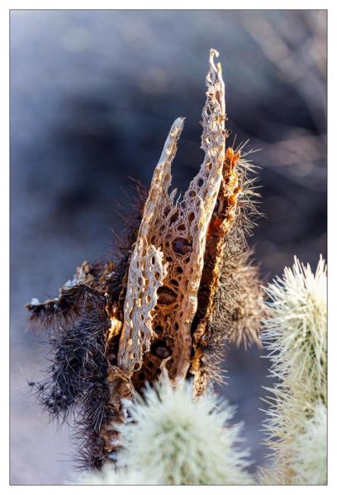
(1) Measure longest side of the dead cholla skeleton at (159, 290).
A) 6.0 centimeters
B) 20.5 centimeters
C) 11.1 centimeters
Solution: B
